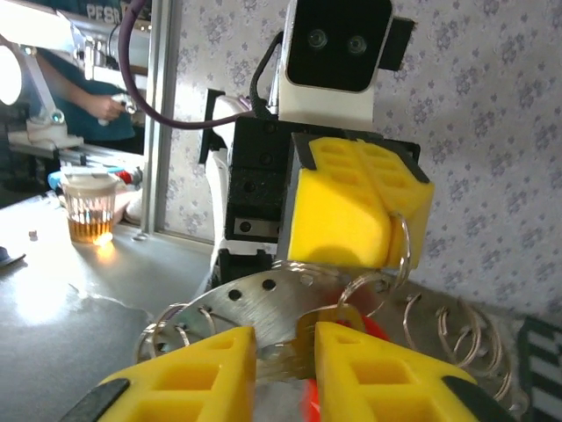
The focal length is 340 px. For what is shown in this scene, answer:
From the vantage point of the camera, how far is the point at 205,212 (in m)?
0.740

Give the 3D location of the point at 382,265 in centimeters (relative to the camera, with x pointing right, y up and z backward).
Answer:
(3.0, -1.6, -10.2)

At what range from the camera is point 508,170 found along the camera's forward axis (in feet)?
2.147

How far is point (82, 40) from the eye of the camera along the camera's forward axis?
2.511 ft

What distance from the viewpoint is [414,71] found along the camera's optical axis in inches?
24.25

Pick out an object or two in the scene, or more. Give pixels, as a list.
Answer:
- key (373, 327)
- keyring (401, 248)

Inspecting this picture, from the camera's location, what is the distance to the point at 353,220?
0.106 metres

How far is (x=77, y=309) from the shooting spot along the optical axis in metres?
0.486

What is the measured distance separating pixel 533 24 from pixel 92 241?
87.4 centimetres

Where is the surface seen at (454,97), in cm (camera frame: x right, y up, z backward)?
(31.5, 20.9, -62.3)

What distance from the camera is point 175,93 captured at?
0.670 m

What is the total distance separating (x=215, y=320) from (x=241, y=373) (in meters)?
0.031

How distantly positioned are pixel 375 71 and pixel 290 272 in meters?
0.108

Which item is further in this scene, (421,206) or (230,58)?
(230,58)

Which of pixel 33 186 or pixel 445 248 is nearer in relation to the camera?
pixel 445 248

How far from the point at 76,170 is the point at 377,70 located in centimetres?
63.2

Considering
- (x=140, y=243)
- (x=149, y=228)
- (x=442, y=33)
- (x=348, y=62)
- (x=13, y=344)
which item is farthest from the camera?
(x=149, y=228)

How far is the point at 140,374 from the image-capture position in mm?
66
